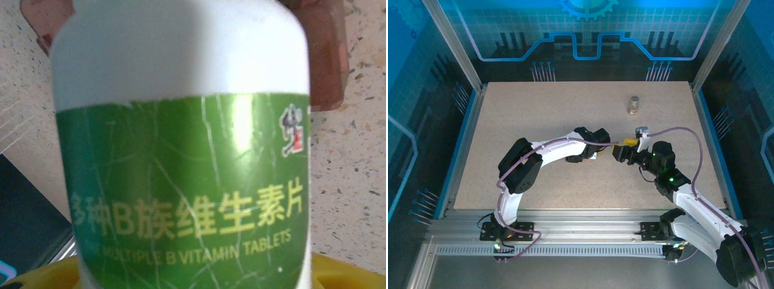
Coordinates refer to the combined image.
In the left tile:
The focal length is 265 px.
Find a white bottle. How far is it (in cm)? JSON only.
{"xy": [181, 168], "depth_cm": 4.3}
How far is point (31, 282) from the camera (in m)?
0.063
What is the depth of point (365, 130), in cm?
9.7
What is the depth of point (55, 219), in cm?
61.1
